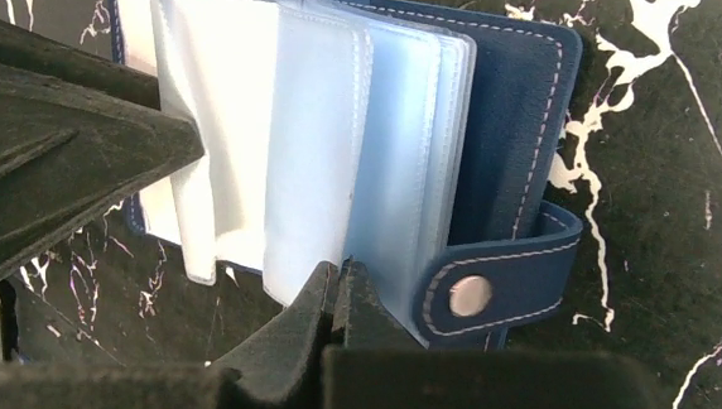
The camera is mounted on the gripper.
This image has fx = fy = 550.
[request] Depth check: is the spot at x=144, y=143 in front of the pale blue sleeves at pixel x=388, y=140 from the camera's point of view? (Y/N)
[reply] N
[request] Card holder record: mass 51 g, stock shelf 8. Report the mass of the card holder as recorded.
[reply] The card holder's recorded mass is 51 g.
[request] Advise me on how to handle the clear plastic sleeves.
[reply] Grip them gently by the edges and turn them slowly so they don't crease or tear.
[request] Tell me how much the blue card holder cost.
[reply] Can't tell from the photo.
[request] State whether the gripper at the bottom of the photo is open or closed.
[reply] It looks closed, or nearly so.
